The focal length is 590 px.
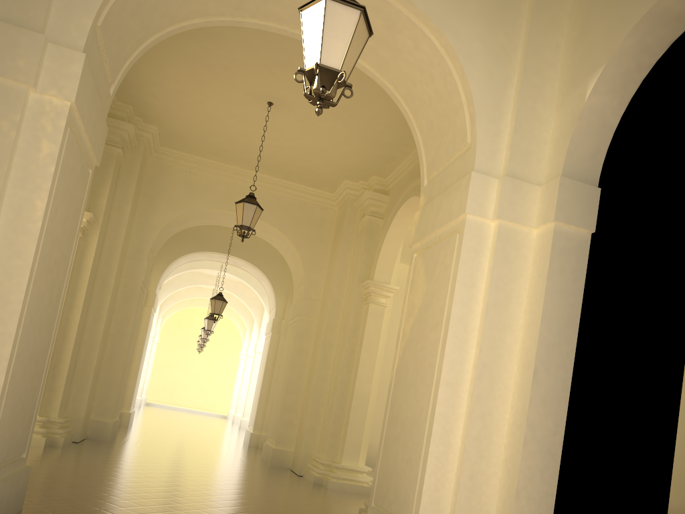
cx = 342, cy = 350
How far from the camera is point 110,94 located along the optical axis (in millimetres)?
6034

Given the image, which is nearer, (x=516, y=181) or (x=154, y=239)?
(x=516, y=181)

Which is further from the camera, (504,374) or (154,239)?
(154,239)

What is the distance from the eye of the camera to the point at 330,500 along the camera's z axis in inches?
392

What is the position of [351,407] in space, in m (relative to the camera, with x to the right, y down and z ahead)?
(0.18, 1.16, 11.86)

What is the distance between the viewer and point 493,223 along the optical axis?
225 inches

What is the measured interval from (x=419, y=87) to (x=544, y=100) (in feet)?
4.64

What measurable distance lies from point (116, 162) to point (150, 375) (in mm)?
23190

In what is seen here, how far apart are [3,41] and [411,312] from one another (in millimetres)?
4437

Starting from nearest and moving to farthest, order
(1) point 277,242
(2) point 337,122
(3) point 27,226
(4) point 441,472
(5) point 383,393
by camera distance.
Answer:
(3) point 27,226 → (4) point 441,472 → (2) point 337,122 → (1) point 277,242 → (5) point 383,393

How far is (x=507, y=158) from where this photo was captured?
226 inches

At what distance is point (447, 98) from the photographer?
617 centimetres

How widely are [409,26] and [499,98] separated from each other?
119cm

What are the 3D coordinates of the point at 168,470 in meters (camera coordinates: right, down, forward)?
(-2.97, 2.06, 10.03)

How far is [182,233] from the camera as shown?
694 inches

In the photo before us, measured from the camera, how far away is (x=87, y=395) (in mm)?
11617

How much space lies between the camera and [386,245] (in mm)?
11917

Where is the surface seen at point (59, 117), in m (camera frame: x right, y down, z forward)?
(-2.29, -1.89, 4.75)

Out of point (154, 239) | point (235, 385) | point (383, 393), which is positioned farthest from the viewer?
point (235, 385)

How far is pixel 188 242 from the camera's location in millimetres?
17673

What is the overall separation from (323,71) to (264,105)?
737cm

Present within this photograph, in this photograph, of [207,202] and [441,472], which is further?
[207,202]

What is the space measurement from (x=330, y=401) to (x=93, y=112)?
817 cm
